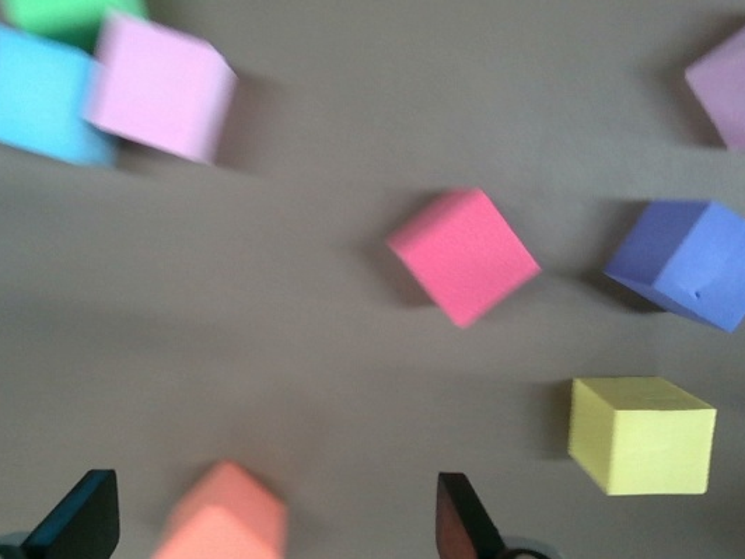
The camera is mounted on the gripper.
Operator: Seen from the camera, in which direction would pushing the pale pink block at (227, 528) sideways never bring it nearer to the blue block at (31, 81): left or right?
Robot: right
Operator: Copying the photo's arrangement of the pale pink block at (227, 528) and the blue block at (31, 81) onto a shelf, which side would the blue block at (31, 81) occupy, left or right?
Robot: left
